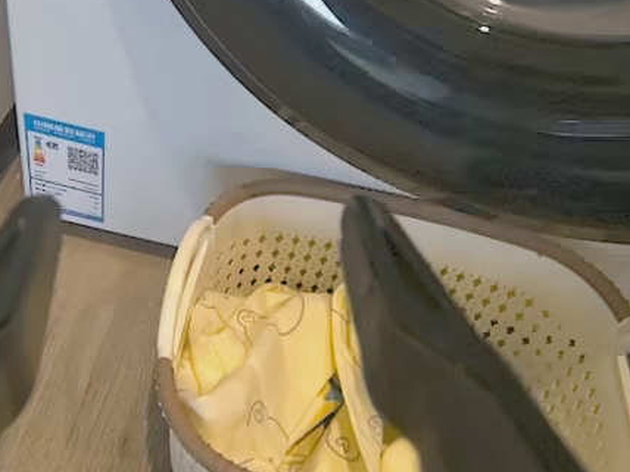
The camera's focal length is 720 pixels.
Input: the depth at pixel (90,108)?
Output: 51.2 cm
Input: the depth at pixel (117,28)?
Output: 45.3 cm
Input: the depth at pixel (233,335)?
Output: 45.4 cm
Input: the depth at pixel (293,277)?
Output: 57.5 cm
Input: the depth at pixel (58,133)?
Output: 53.7 cm
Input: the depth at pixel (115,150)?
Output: 54.5 cm
